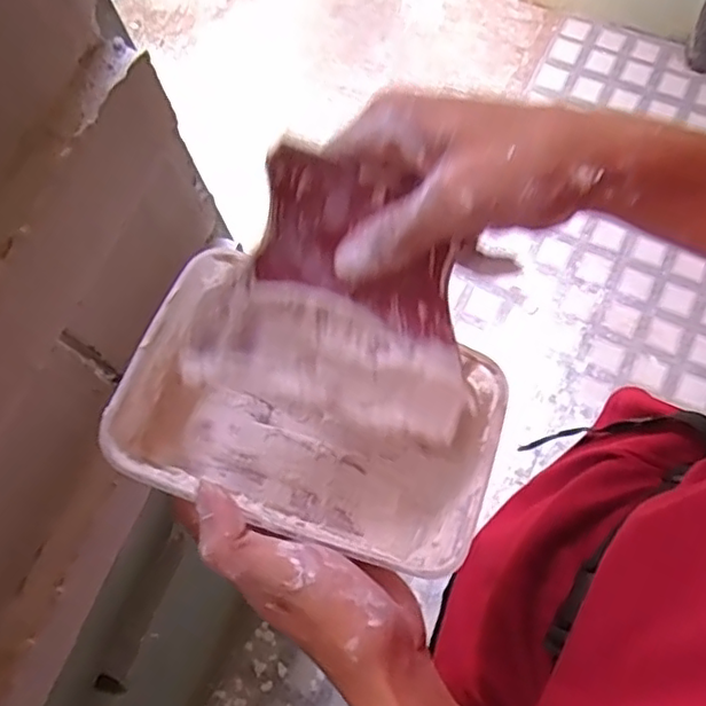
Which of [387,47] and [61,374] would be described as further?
[387,47]

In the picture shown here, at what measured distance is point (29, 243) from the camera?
16.56 inches

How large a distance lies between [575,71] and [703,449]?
1674 mm

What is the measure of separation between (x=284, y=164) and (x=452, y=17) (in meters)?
1.847

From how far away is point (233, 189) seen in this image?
6.857ft

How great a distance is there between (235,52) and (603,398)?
1386 millimetres

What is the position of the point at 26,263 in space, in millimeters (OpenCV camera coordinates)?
(-208, -57, 424)

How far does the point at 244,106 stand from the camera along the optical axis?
1.965m

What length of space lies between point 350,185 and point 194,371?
103 millimetres

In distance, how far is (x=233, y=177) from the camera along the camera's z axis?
2064mm

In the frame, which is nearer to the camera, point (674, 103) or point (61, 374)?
point (61, 374)

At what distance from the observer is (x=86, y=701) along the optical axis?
2.794 feet

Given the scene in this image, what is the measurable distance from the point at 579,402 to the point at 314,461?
1314 millimetres

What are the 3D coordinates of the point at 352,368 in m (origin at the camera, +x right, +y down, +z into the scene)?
(0.000, 0.007, 0.293)

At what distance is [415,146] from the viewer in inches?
10.41

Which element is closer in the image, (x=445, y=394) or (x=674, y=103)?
(x=445, y=394)

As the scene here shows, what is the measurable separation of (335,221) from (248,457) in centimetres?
12.5

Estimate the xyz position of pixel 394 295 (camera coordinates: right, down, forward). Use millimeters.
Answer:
(19, -26, 294)

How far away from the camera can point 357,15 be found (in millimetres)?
1923

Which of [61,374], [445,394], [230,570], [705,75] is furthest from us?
[705,75]

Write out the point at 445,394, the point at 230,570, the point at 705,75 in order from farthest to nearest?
the point at 705,75 → the point at 445,394 → the point at 230,570

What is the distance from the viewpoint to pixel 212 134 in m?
1.997

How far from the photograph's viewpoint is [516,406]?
153.6cm
